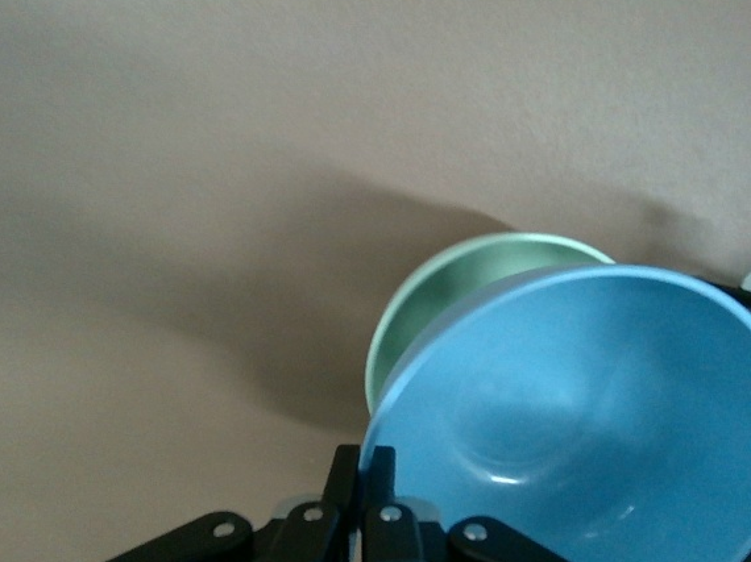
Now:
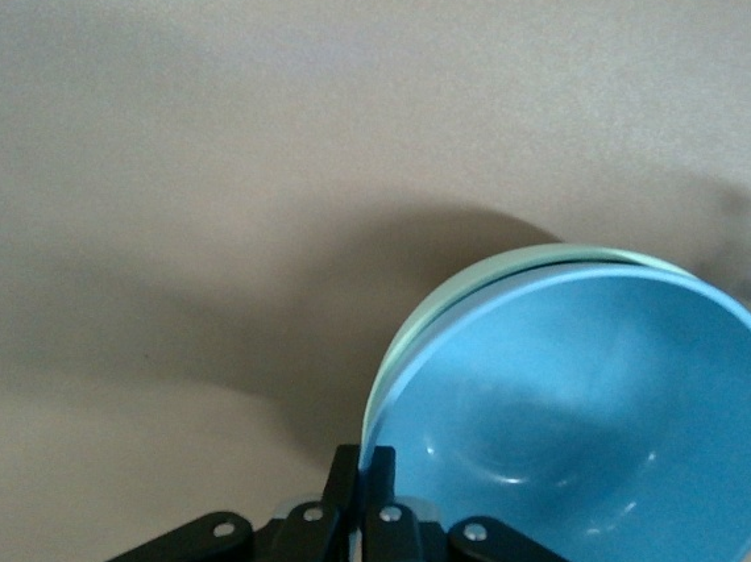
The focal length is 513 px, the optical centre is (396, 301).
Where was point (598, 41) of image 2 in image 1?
[545, 87]
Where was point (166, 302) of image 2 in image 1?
[207, 272]
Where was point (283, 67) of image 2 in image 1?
[310, 97]
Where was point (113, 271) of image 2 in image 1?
[169, 246]
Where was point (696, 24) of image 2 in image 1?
[618, 77]
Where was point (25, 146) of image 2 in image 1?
[113, 147]
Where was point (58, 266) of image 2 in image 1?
[127, 239]
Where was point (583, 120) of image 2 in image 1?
[534, 144]
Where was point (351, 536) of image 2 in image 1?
on the gripper
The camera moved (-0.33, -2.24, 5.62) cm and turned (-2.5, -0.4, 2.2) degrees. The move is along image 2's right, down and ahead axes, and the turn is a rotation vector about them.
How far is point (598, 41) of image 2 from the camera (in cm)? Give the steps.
In image 1: (545, 87)
Lens distortion: small
Without the rotation = (545, 87) rotated by (2.5, 0.4, -2.2) degrees = (543, 54)
Disparity in x = 543 - 598 = -55 px
Pixels from centre = 543 - 396 = 147 px
Depth = (focal length · move right - pixels from centre · move ahead) / disparity = (513 · (-0.33) - 147 · 5.62) / (-55) = (-169.29 - 826.14) / (-55) = -995.43 / (-55) = 18.1 cm
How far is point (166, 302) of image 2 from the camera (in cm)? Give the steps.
In image 1: (207, 272)
Lens distortion: small
Without the rotation = (207, 272) rotated by (2.5, 0.4, -2.2) degrees = (209, 257)
Disparity in y = 257 - 302 = -45 px
Pixels from centre = 257 - 301 = -44 px
Depth = (focal length · move down - pixels from centre · move ahead) / disparity = (513 · (-2.24) - (-44) · 5.62) / (-45) = (-1149.12 - (-247.28)) / (-45) = -901.84 / (-45) = 20.0 cm
